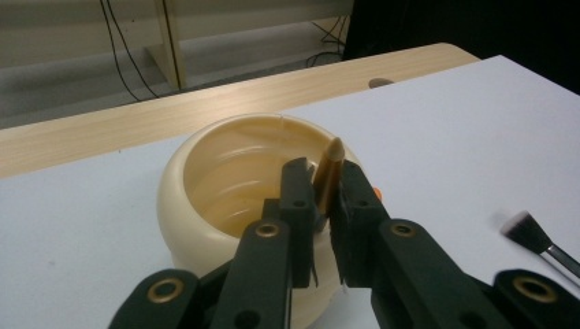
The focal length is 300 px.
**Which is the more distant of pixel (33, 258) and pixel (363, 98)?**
pixel (363, 98)

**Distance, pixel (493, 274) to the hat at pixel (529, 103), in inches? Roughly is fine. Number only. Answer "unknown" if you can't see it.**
unknown

